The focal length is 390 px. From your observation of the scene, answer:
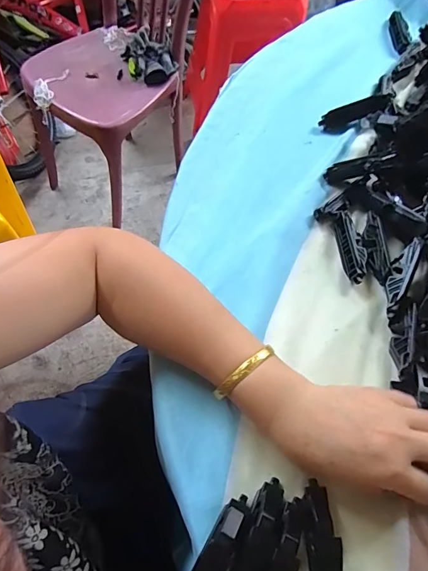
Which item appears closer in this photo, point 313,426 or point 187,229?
point 313,426

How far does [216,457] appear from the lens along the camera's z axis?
298 mm

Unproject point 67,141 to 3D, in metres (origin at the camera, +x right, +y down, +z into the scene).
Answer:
(-0.634, -0.611, 1.687)

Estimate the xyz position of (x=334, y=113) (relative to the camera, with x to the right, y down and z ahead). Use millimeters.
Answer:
(139, -198, 494)

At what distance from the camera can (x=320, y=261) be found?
39.9cm

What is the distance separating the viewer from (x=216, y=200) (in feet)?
1.414

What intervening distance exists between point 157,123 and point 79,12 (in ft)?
1.747

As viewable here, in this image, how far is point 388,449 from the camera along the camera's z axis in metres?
0.249

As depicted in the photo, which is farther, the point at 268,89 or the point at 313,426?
the point at 268,89

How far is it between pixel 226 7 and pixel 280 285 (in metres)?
1.314

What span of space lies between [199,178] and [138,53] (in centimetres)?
92.2

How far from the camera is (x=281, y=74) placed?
0.546 meters

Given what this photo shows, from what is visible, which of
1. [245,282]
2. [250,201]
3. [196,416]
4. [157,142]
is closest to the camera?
[196,416]

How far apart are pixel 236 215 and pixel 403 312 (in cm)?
18.4

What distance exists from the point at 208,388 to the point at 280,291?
4.62 inches

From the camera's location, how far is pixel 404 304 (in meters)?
0.369

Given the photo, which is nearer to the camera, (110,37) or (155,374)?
(155,374)

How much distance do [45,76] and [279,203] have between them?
1.076 metres

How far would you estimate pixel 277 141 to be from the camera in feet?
1.586

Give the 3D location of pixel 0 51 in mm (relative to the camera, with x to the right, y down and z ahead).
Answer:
(-854, -925, 1575)

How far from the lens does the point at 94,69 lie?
1.212 meters

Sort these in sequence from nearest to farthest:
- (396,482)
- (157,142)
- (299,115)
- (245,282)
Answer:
(396,482)
(245,282)
(299,115)
(157,142)

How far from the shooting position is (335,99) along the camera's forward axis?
20.84 inches
